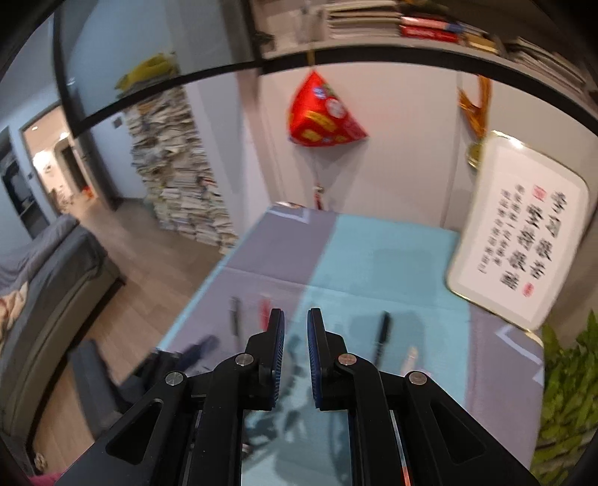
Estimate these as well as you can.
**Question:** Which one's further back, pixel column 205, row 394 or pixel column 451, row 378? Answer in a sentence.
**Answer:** Of pixel column 205, row 394 and pixel column 451, row 378, the one with the larger depth is pixel column 451, row 378.

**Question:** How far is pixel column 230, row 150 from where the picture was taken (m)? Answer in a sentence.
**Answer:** Along the camera's viewing axis, pixel column 230, row 150 is 0.648 meters out.

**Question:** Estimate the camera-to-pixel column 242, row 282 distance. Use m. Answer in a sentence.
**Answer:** Relative to the camera, pixel column 242, row 282 sits at a depth of 0.372 meters.

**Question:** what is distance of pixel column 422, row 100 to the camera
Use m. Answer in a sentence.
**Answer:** From the viewpoint of this photo, pixel column 422, row 100 is 0.371 meters away.

